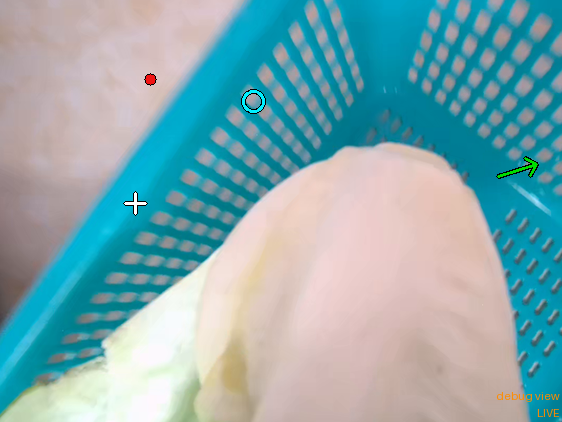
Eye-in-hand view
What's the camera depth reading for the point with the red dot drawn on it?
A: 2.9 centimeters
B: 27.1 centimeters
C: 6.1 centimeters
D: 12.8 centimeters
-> B
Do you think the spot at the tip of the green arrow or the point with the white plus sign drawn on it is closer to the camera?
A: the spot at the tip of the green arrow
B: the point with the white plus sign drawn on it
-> B
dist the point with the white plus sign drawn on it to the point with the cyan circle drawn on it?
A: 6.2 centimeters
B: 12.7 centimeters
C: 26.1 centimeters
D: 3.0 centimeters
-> A
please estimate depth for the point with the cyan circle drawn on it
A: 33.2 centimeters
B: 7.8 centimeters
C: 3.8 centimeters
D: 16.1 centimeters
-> D
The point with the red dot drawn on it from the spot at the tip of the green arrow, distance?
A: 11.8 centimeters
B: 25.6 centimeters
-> B
